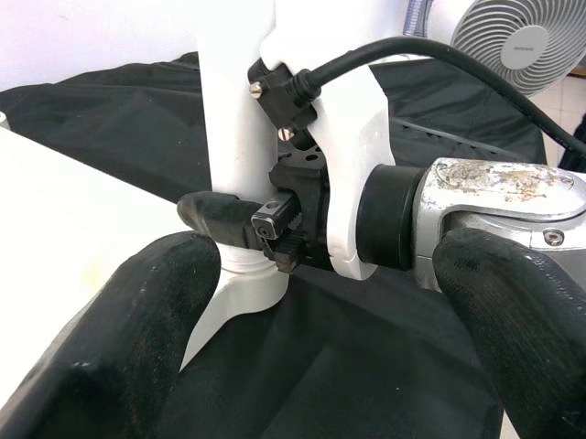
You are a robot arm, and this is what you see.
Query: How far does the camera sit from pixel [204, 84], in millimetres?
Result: 206
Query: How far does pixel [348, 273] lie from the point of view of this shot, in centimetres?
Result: 17.7
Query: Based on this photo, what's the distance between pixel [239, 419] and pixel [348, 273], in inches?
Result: 4.2
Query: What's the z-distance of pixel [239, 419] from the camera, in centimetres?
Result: 20.8
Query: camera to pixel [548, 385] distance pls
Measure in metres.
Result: 0.061
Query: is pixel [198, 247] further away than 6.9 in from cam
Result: no
